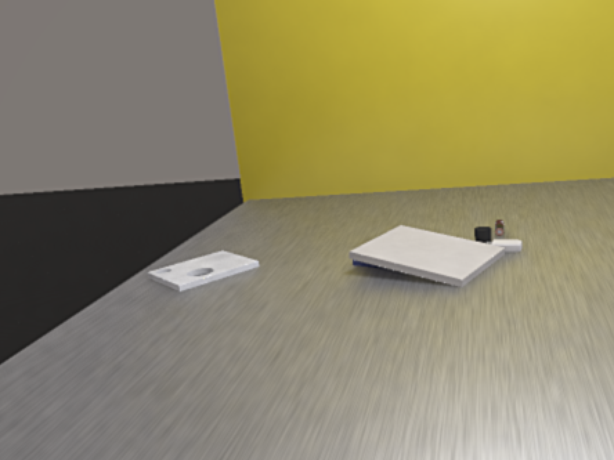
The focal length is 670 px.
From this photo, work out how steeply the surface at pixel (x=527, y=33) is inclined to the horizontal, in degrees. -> 90 degrees
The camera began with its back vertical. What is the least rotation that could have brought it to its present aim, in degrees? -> 14 degrees
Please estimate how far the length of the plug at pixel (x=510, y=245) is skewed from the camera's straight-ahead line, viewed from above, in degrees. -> 66 degrees
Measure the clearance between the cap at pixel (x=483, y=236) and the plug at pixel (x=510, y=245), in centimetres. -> 1.4 cm
